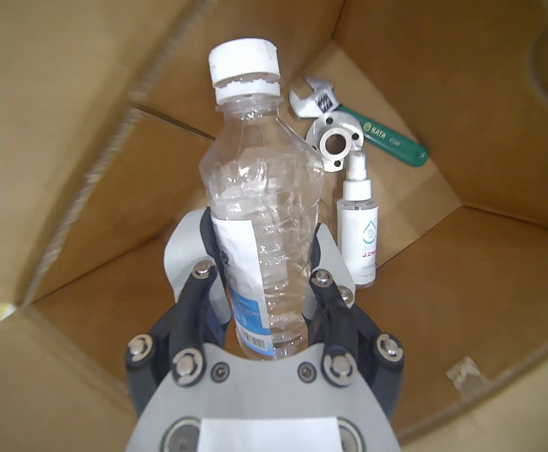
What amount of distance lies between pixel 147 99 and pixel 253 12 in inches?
2.46

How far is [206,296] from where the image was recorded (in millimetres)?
83

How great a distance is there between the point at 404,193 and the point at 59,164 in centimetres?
27.6

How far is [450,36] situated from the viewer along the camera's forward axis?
10.1 centimetres

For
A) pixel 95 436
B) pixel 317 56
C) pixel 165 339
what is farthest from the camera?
pixel 317 56

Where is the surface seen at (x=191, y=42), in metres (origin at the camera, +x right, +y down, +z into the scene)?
(-0.029, -0.073, 0.076)

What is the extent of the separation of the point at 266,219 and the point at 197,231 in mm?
37

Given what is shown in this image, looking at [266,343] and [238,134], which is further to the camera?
[266,343]

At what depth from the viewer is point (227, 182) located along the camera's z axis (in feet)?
0.297

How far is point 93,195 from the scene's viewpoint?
9.9 centimetres

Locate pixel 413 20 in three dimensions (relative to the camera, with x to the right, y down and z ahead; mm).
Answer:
(91, -128, 111)

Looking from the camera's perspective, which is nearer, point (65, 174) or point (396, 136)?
point (65, 174)

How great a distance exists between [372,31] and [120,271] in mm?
289

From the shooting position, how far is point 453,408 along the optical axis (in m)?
0.107

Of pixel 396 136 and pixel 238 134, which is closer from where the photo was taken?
pixel 238 134

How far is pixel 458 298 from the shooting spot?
0.150 metres

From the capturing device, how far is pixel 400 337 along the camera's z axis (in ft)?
0.534

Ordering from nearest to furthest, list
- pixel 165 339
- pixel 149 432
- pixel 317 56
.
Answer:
pixel 149 432, pixel 165 339, pixel 317 56

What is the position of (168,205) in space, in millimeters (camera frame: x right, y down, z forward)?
(-95, -22, 197)

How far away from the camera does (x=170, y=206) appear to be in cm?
20.6

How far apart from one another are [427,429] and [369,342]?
106 mm

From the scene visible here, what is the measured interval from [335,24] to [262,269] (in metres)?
0.211

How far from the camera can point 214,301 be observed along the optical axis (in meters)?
0.090
